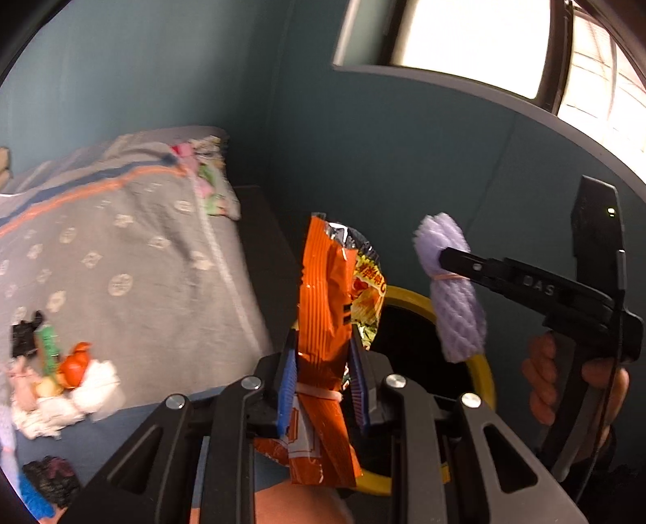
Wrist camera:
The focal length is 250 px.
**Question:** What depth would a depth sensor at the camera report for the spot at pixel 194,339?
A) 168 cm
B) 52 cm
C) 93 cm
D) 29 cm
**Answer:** D

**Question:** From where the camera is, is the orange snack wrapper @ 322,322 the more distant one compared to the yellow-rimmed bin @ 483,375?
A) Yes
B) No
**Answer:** B

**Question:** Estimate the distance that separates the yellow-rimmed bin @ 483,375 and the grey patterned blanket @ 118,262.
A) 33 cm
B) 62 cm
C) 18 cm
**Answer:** B

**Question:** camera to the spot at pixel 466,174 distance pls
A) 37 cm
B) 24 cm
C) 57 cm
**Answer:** A

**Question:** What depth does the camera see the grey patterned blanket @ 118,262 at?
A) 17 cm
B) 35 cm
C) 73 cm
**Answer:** B

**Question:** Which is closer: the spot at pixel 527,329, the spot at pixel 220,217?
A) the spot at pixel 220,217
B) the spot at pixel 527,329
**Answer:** B

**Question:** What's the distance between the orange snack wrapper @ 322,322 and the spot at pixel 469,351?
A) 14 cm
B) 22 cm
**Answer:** A

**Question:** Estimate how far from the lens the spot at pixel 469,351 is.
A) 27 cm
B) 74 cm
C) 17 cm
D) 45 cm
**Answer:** C

